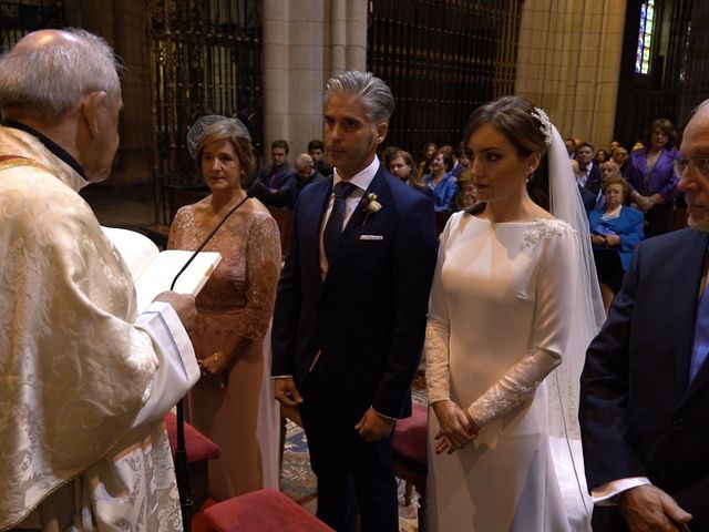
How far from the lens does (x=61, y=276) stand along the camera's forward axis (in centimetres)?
126

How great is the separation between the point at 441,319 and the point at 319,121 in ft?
22.3

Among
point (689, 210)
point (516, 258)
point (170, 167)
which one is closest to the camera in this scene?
point (689, 210)

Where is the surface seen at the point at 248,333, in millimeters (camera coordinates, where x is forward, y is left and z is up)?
(2553, 424, -269)

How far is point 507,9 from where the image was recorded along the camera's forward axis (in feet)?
36.4

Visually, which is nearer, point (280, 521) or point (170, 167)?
point (280, 521)

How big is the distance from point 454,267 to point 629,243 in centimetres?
387

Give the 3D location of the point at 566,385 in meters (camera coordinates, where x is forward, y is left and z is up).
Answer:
(2.28, -0.76, -0.43)

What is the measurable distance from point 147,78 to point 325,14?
6.56m

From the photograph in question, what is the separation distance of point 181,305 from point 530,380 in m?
1.03

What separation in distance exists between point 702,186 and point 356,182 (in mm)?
1033

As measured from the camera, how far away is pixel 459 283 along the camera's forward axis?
197 centimetres

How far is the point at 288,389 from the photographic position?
2213 mm

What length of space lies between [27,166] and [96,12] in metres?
12.7

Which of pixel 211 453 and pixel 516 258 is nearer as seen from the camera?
pixel 516 258

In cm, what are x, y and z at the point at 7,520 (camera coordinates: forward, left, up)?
(129, 70, -51)

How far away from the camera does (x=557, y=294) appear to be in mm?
1856

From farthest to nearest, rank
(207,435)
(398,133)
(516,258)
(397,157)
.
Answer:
(398,133) → (397,157) → (207,435) → (516,258)

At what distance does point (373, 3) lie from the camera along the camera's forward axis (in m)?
9.52

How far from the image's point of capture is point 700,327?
1.49m

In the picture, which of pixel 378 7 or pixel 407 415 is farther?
pixel 378 7

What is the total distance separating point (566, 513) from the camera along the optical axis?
2.19 metres

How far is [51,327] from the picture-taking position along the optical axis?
50.4 inches
